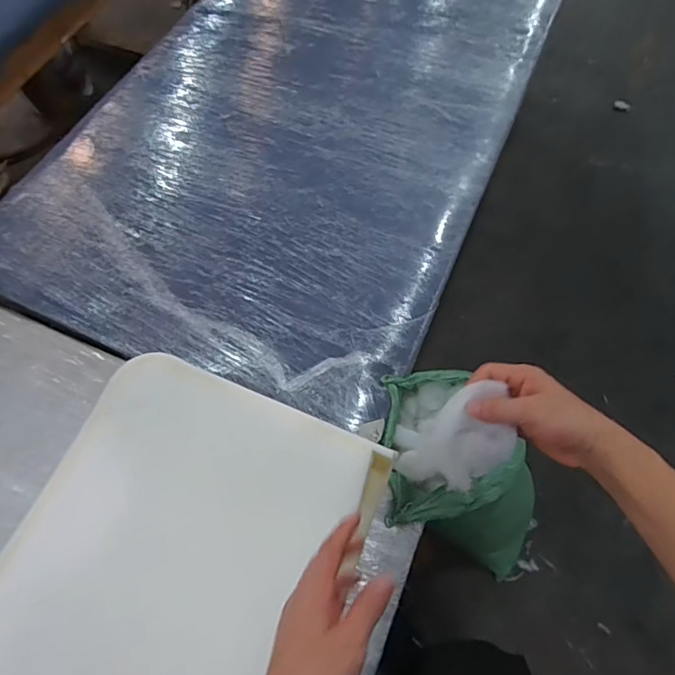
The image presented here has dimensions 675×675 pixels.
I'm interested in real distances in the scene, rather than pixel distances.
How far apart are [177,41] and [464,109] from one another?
76.5 centimetres

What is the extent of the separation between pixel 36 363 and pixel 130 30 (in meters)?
1.957

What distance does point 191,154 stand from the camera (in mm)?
1016

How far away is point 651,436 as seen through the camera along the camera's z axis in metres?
1.511

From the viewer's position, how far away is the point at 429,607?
1.278m

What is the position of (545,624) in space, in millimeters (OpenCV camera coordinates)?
(540, 740, 1210)

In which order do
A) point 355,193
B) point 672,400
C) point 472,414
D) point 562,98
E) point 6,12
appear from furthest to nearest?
point 562,98 → point 672,400 → point 6,12 → point 355,193 → point 472,414

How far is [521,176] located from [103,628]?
1.708 metres

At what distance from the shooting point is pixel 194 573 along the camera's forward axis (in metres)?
0.631

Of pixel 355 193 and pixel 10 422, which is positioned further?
pixel 355 193

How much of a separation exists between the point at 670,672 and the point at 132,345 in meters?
1.529

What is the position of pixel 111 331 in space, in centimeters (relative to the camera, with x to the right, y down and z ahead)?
(-40.4, -1.3, 85.8)

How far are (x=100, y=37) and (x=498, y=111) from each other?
1.909m

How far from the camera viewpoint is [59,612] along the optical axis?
597mm

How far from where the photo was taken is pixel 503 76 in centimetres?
110.2

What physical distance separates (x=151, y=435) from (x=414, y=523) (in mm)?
411

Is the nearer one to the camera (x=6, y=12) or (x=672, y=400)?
(x=6, y=12)

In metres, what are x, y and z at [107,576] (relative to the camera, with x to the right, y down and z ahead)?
(-0.287, 0.298, 0.616)

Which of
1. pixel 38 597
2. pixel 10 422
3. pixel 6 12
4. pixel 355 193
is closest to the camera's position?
pixel 38 597

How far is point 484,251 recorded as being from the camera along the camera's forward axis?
1.672 m

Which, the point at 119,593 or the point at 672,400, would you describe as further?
the point at 672,400

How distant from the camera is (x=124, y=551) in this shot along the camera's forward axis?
62.8cm

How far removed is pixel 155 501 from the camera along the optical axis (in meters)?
0.653
